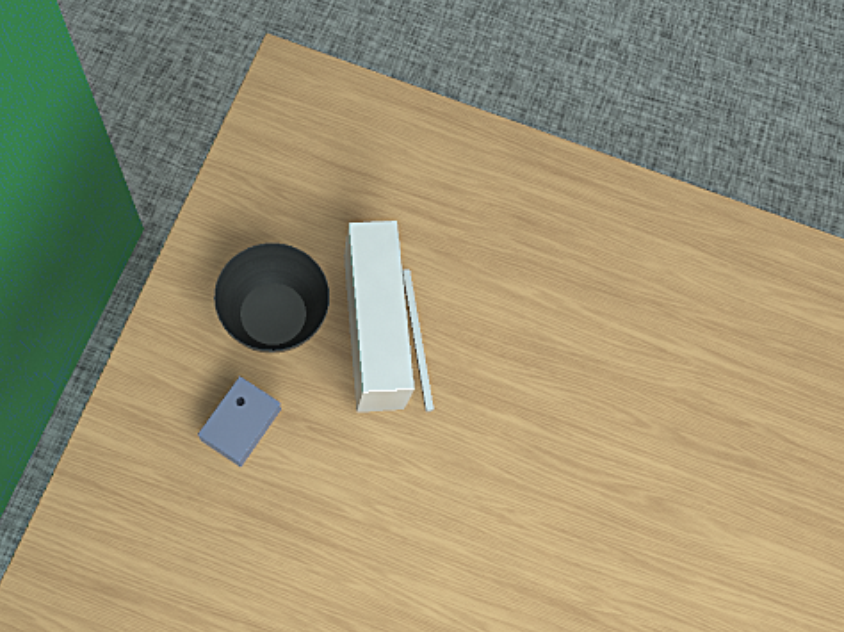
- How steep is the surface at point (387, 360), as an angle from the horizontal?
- 0°
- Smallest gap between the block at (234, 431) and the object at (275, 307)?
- 3.2 centimetres
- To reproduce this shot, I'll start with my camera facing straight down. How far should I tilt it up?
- 20°
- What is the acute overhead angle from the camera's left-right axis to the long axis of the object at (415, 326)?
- 81°
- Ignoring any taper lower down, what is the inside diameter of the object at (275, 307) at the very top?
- 12.7 centimetres
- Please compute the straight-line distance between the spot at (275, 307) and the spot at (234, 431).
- 16.5 centimetres
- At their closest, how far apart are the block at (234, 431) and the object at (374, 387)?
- 8.6 centimetres
